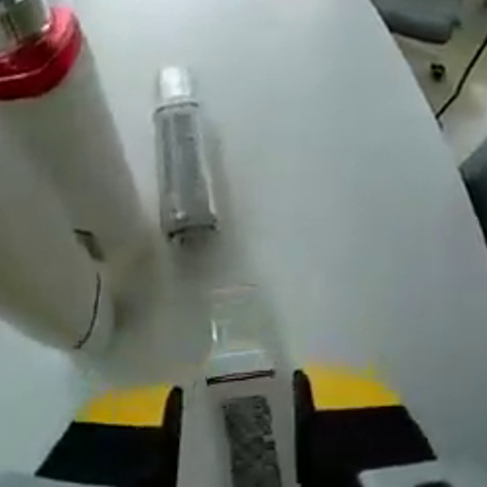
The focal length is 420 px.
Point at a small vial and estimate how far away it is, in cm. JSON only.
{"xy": [188, 204], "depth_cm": 20.4}
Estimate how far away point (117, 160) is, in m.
0.169
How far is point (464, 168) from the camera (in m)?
0.236
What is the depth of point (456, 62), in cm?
151.9
